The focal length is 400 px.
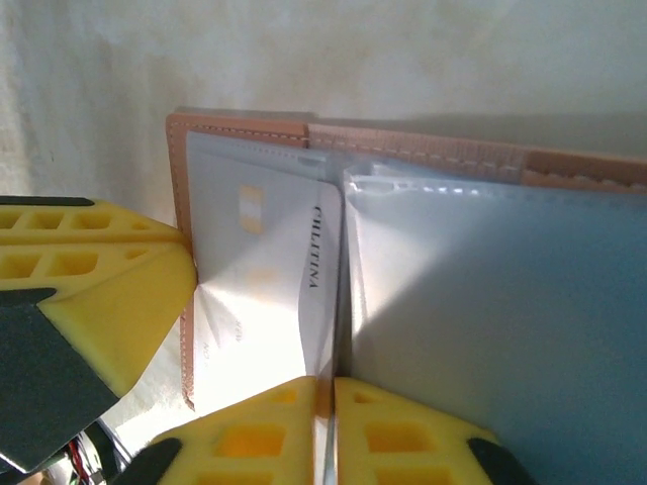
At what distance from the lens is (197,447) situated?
0.201ft

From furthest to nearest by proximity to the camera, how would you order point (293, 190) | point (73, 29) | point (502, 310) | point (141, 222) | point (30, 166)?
point (30, 166) → point (73, 29) → point (141, 222) → point (293, 190) → point (502, 310)

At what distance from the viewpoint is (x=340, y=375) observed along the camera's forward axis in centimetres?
9.2

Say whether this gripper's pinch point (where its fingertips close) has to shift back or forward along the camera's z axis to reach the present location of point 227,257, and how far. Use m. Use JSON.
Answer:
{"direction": "forward", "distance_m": 0.018}

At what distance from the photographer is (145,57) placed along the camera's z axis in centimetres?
12.0

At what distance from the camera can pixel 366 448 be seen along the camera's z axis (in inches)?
2.42

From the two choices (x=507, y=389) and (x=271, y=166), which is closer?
(x=507, y=389)

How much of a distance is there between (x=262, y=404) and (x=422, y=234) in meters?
0.043

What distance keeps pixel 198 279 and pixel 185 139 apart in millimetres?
43

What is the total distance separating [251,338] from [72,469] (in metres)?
0.366

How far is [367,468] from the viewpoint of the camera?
0.056m

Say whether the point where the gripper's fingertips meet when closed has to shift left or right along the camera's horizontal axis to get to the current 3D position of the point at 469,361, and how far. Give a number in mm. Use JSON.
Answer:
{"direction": "right", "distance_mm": 25}

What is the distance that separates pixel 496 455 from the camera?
0.194 feet

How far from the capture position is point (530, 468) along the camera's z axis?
2.64 inches

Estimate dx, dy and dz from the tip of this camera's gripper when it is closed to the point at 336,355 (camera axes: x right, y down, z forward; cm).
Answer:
(0.2, -1.1, -0.2)

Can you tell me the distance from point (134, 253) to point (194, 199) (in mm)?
22

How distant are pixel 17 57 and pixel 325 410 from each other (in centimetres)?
23.5

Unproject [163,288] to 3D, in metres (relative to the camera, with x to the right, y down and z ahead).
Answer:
(-0.044, 0.011, 0.108)

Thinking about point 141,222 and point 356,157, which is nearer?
point 356,157

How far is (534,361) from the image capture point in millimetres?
62

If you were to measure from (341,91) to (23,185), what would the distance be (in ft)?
0.922

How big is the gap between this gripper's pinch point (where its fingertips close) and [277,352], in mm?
21

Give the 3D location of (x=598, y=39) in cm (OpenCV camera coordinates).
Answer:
(3.4, -2.6, 4.8)

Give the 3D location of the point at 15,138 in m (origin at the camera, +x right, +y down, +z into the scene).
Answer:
(-0.195, -0.068, 0.249)

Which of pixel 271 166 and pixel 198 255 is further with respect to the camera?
pixel 198 255

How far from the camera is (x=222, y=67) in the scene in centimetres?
9.7

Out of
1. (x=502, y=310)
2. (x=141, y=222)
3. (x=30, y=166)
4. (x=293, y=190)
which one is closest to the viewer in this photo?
(x=502, y=310)
